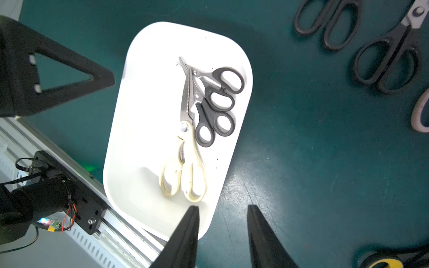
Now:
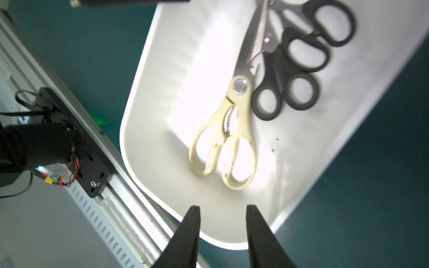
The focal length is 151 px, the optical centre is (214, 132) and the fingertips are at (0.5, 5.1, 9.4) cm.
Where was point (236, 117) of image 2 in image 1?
[186, 148]
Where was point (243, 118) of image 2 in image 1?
[191, 148]
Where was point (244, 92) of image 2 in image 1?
[188, 131]
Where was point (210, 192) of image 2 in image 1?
[178, 208]
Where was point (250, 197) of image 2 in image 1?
[208, 204]
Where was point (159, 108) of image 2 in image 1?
[130, 152]
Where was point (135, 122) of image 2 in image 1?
[114, 165]
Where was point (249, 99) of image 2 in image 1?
[192, 135]
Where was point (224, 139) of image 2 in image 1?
[181, 165]
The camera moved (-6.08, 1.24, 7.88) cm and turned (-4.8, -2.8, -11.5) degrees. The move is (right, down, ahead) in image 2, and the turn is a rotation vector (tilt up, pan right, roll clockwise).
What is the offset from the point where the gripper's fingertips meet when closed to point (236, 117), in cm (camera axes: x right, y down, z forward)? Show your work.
In image 1: (186, 148)
Lens distortion: small
Corrected for the turn = (186, 148) rotated by (4.8, 2.8, 11.5) degrees = (192, 130)
Shift in x = 192 - 236 = -44 px
Pixels from centre = 192 - 214 = -22 px
Depth = (focal length * move right - pixels from centre * move ahead) / shift = (151 * (-6.08) - (-22) * 7.88) / (-44) = (-918.08 - (-173.36)) / (-44) = -744.72 / (-44) = 16.9 cm
Right of the camera = (x - centre x) * depth / focal length = (236 - 214) * 16.9 / 151 = 2.5 cm
Down from the camera = (y - centre y) * depth / focal length = (117 - 132) * 16.9 / 151 = -1.7 cm
From the fingertips = (right, down, depth) - fingertips = (2.5, -1.7, 16.9) - (0.5, 5.1, 9.4) = (2.0, -6.8, 7.5) cm
Between the fingers? no
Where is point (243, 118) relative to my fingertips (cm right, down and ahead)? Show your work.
In image 1: (191, 148)
Lens distortion: small
Corrected for the turn = (191, 148) rotated by (4.8, 2.8, 11.5) degrees = (197, 131)
Shift in x = 197 - 243 = -46 px
Pixels from centre = 197 - 214 = -17 px
Depth = (focal length * move right - pixels from centre * move ahead) / shift = (151 * (-6.08) - (-17) * 7.88) / (-46) = (-918.08 - (-133.96)) / (-46) = -784.12 / (-46) = 17.0 cm
Right of the camera = (x - centre x) * depth / focal length = (243 - 214) * 17.0 / 151 = 3.3 cm
Down from the camera = (y - centre y) * depth / focal length = (118 - 132) * 17.0 / 151 = -1.6 cm
From the fingertips = (right, down, depth) - fingertips = (3.3, -1.6, 17.0) - (0.5, 5.1, 9.4) = (2.8, -6.7, 7.6) cm
Between the fingers? no
